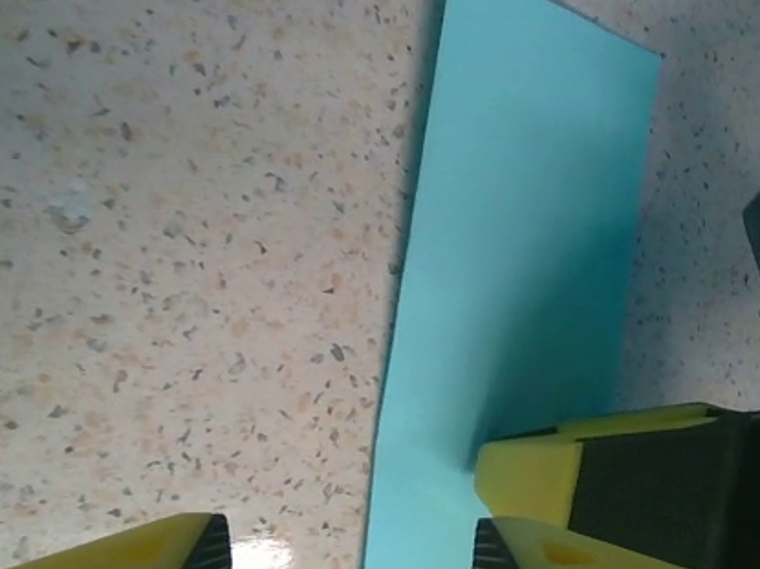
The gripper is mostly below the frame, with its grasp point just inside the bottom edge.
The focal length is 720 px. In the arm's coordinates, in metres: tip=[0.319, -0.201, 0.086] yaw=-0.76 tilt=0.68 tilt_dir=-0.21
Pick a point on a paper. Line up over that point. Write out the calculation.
Paper: at (539, 112)
Spot straight below the gripper: (154, 403)
Gap right in the picture ≈ 0.117 m
Gap up in the picture ≈ 0.068 m
Picture right, in the arm's axes = (cos(yaw), sin(yaw)) = (cos(-0.76), sin(-0.76)) = (0.725, -0.689)
Picture up, in the arm's axes = (-sin(yaw), cos(yaw)) = (0.689, 0.725)
Move = gap right * picture right + gap up * picture up = 0.117 * (0.725, -0.689) + 0.068 * (0.689, 0.725) = (0.132, -0.031) m
New position = tip + move = (0.319, -0.201) + (0.132, -0.031) = (0.451, -0.232) m
Distance to move = sqrt(0.132^2 + (-0.031)^2) = 0.136 m
Lined up already (within 0.02 m)? 0.136 >= 0.02, so no
